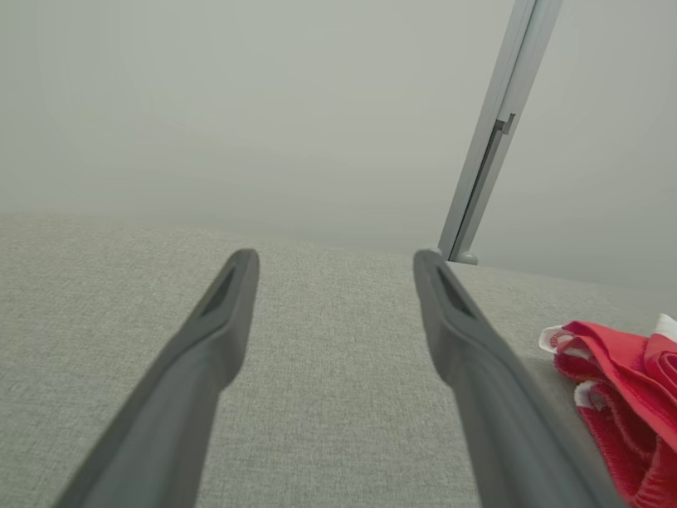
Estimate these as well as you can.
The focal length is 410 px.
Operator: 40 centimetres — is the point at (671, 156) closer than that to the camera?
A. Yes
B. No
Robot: B.
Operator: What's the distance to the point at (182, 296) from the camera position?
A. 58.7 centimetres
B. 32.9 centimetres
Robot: B.
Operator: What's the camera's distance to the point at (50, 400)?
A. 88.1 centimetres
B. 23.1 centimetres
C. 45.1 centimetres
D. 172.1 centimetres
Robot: B.
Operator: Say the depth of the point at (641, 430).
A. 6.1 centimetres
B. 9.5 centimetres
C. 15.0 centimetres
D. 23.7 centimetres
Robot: D.
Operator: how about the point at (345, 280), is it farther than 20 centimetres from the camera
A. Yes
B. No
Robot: A.
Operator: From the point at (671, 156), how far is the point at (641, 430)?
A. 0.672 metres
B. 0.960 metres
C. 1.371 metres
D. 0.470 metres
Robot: A.
